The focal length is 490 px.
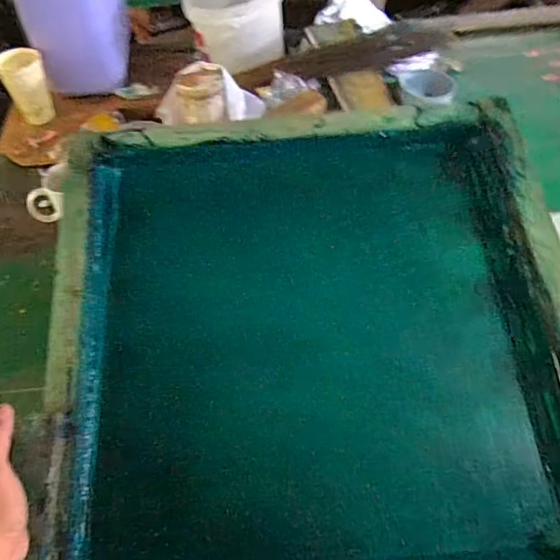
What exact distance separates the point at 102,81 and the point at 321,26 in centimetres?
50.5

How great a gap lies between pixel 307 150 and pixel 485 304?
0.319 meters

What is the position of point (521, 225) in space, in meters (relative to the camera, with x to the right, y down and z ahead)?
(0.304, -0.069, 0.635)

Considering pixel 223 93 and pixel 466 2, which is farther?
pixel 466 2

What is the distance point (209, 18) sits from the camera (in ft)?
3.235

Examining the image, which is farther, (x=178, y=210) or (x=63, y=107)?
(x=63, y=107)

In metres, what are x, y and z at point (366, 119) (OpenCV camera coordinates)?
(0.126, -0.236, 0.723)

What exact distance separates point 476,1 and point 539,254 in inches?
71.47

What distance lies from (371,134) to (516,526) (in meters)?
0.518

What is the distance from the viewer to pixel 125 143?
2.240ft

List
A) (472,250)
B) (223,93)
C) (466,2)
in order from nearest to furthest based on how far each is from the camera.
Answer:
(472,250) → (223,93) → (466,2)

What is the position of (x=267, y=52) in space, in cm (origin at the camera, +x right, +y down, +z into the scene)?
(-2.8, -50.4, 108.1)

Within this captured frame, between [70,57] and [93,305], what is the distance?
0.675 meters

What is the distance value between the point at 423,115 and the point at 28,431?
2.138 ft

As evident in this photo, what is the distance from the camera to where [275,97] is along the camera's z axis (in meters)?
0.979

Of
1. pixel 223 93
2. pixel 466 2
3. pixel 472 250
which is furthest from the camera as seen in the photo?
pixel 466 2

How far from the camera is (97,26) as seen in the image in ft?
3.257

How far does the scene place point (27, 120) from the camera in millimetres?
1011

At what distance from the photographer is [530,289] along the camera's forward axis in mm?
613

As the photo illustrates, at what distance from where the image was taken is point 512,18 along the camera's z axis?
1.973 m

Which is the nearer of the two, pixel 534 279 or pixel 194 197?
pixel 534 279

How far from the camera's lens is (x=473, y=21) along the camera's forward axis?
80.15 inches

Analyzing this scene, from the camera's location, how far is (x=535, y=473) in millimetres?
565
